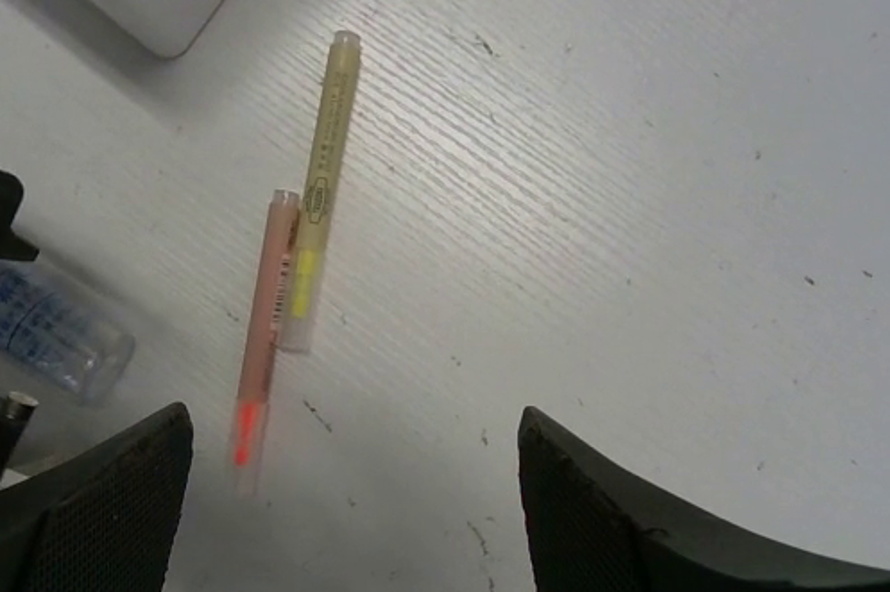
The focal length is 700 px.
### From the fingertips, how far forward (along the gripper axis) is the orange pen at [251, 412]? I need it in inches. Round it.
About 3 in, forward only.

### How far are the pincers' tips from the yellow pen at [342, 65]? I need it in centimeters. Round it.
That's about 16 cm.

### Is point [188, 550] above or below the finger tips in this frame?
Point [188, 550] appears below the finger tips in the frame.

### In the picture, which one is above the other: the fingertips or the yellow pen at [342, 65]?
In the picture, the yellow pen at [342, 65] is above the fingertips.

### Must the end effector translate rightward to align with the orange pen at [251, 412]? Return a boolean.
False

